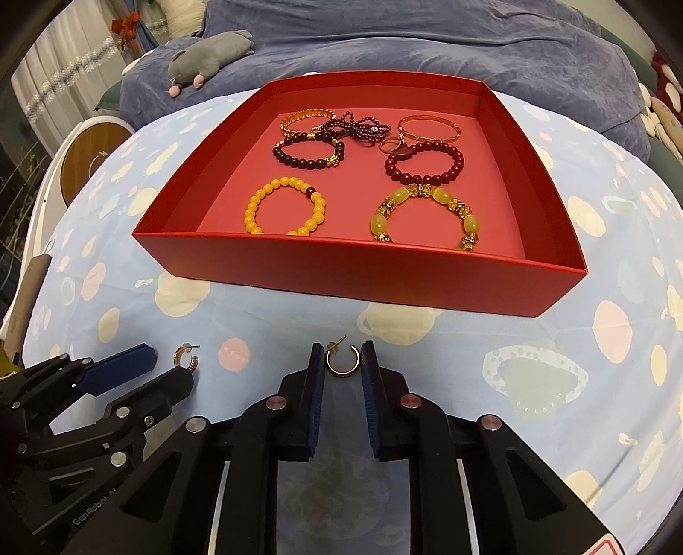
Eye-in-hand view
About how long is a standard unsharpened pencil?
About 19 centimeters.
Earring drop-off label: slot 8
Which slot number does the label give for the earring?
The label gives slot 8 for the earring.
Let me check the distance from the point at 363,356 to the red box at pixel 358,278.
1.4 in
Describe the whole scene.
An open red box holding several beaded bracelets and other jewelry sits on a table with a light blue spotted cloth. In front of it, black gripper jaws hold a small hoop earring, and a similar earring is near another gripper on the left. Behind the table is a seat draped in a blue-grey cover, with a grey plush toy on it.
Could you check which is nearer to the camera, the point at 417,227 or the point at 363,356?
The point at 363,356
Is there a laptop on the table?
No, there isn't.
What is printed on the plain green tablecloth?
The tablecloth isn't plain green; it is light blue with cream, pink and other pale spots.
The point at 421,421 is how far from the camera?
2.7 in
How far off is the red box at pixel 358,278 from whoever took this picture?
4.6 in
